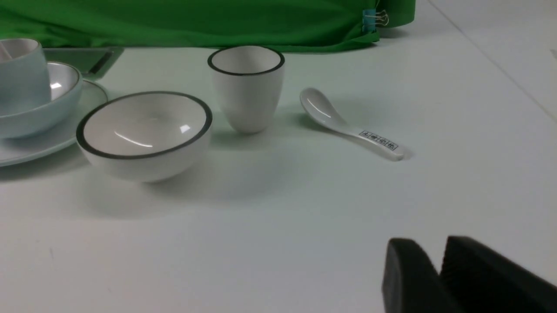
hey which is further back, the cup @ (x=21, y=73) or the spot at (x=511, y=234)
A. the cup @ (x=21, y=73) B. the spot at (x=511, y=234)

A. the cup @ (x=21, y=73)

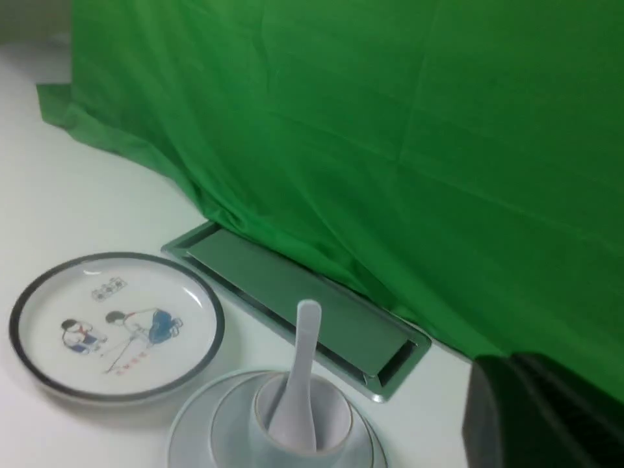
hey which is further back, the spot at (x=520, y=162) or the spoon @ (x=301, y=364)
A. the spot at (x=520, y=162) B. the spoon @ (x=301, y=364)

A. the spot at (x=520, y=162)

